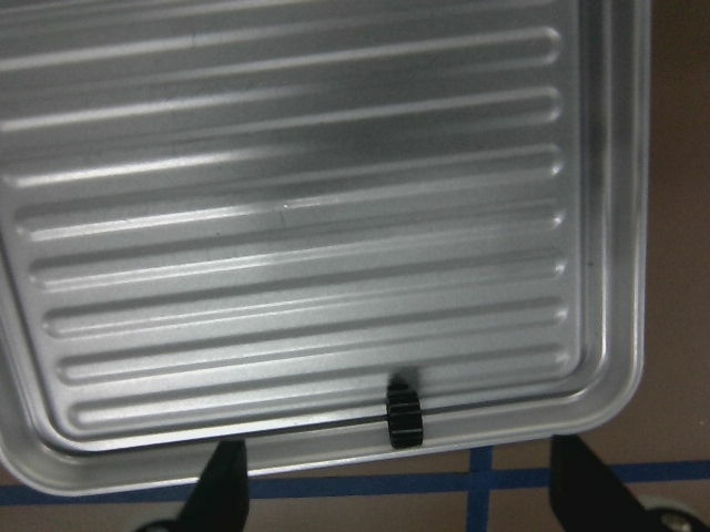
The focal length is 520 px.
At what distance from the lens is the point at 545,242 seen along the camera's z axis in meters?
0.203

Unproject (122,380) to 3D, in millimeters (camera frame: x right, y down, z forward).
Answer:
(-95, 47, 209)

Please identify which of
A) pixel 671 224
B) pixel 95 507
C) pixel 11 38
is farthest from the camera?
pixel 95 507

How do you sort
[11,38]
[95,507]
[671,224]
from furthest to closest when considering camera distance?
[95,507]
[671,224]
[11,38]

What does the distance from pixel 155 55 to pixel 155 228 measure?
0.062 m

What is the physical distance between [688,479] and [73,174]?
11.53 inches

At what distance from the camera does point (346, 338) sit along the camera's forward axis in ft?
0.686

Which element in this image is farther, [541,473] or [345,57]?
[541,473]

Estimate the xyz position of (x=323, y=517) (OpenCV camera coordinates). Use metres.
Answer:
(-0.015, 0.114, 0.233)

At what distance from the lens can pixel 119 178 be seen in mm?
190

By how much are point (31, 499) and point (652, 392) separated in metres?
0.277

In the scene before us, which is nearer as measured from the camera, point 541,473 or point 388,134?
point 388,134

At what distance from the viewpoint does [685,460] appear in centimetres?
23.3

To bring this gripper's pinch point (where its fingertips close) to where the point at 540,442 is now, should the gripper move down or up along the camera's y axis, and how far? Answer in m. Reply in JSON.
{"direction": "down", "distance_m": 0.021}

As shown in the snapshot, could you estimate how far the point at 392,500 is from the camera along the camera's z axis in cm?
23.3

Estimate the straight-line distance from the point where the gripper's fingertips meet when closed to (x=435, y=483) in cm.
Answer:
8.4

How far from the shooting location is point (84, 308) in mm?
201

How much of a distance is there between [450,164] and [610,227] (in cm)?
6.9

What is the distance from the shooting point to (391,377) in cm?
21.4

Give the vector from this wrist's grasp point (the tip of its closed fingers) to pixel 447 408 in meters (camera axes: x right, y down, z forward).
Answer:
(0.027, 0.003, 0.059)

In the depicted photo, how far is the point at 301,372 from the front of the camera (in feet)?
0.696

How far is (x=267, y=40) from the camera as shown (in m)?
0.181

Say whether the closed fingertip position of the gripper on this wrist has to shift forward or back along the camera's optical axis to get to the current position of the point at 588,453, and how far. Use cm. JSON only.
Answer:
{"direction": "back", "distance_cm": 2.9}

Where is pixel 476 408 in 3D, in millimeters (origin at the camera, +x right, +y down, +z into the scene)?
(51, 61, 220)

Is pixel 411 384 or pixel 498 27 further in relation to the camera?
pixel 411 384

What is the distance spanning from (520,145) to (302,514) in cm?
18.4

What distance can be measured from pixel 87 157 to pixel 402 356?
0.465 feet
